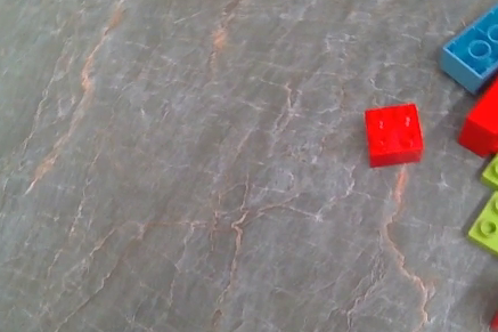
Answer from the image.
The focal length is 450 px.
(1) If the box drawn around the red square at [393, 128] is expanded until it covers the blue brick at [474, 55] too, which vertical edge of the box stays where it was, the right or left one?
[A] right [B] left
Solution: B
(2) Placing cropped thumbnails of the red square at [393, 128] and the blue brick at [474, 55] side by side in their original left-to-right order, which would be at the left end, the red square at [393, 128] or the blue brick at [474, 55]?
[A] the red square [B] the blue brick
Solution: A
